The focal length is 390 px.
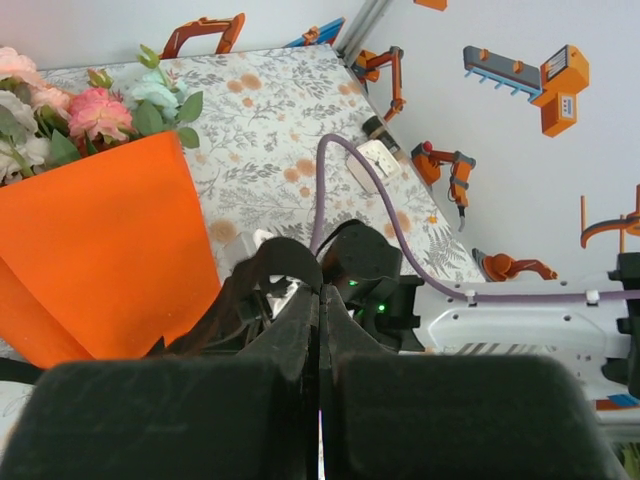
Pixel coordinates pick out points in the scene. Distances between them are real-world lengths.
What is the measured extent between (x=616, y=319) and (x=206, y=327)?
352 millimetres

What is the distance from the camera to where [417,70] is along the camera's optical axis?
0.86 m

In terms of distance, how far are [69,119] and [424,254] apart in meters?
0.63

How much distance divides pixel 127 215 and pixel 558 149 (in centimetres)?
72.6

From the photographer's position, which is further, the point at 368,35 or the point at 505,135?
the point at 368,35

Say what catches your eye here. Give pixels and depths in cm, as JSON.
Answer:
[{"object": "ribbon", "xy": [276, 261], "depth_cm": 31.1}, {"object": "paper", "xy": [100, 240], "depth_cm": 45.5}]

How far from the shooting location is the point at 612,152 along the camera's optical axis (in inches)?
25.57

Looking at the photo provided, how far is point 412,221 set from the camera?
802 mm

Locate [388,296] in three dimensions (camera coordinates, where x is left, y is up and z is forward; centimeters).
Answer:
(-6.8, -5.3, 37.0)

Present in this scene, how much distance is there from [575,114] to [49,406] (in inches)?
32.51

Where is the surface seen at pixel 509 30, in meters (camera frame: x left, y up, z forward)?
(-0.349, 0.380, 0.700)

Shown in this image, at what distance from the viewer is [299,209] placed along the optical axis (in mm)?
683

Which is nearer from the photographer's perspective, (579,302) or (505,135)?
(579,302)

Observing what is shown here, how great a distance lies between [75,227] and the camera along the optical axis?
444 mm

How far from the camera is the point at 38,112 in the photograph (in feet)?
1.59

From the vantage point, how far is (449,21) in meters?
0.77

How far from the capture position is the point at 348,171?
2.543 feet

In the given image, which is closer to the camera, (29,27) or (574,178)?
(29,27)
